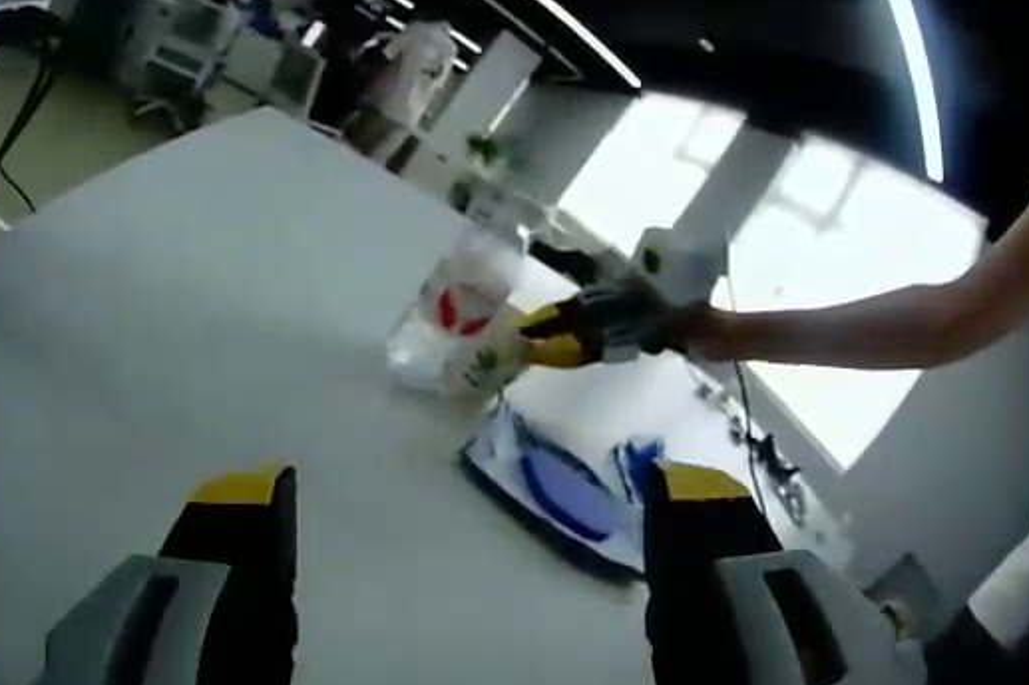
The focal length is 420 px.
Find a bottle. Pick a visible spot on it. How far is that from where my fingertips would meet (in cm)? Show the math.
Where the fingertips would meet: at (450, 452), depth ~ 12.4 cm
Bottle: at (460, 299), depth ~ 30.6 cm
Forward = object depth - fingertip depth = 30.6 - 12.4 = 18.2 cm
Right of the fingertips ~ 0.4 cm
Down from the fingertips ~ -4.4 cm
Distance = sqrt(forward**2 + right**2 + down**2) = sqrt(18.2**2 + 0.4**2 + (-4.4)**2) = 18.7 cm
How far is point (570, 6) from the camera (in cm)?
366.2
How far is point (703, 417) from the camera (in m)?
0.941
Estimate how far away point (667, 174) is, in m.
3.487
